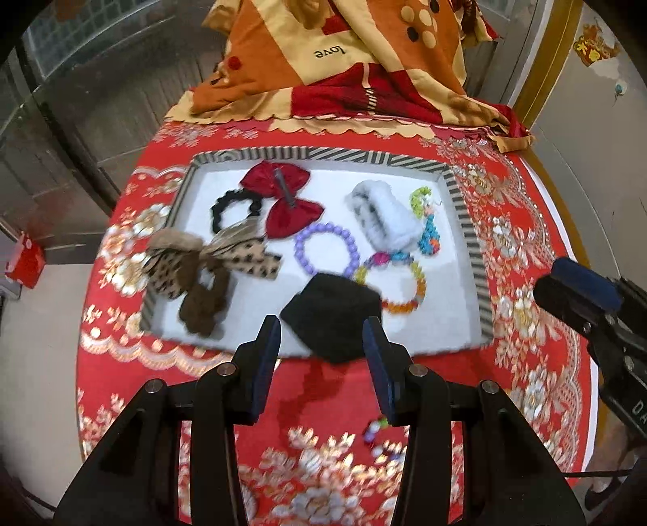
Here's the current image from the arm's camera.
Query: Looking at this photo, what's the depth of the red floral cloth located at (x=525, y=259) in centimetres? Digits only.
Result: 26.4
Query: Looking at this photo, what's the depth of pixel (x=376, y=145) in centimetres? Digits only.
Result: 33.9
Query: Looking at this photo, what's the depth of the striped-rim tray located at (x=461, y=202) in centimetres? Digits only.
Result: 25.5
Query: Looking at this photo, what's the depth of pixel (x=183, y=388) in centimetres? Digits only.
Result: 7.2
Query: Looking at this photo, what's the depth of pixel (x=326, y=363) in centimetres? Digits only.
Result: 21.1
Query: Looking at this photo, what's the depth of pixel (x=206, y=297) in centimetres? Digits only.
Result: 21.1
Query: What's the depth to pixel (x=286, y=354) in centimetres? Digits only.
Result: 17.9
Query: What is the distance between the camera and pixel (x=454, y=363) in centimetres? Digits only.
Result: 21.0
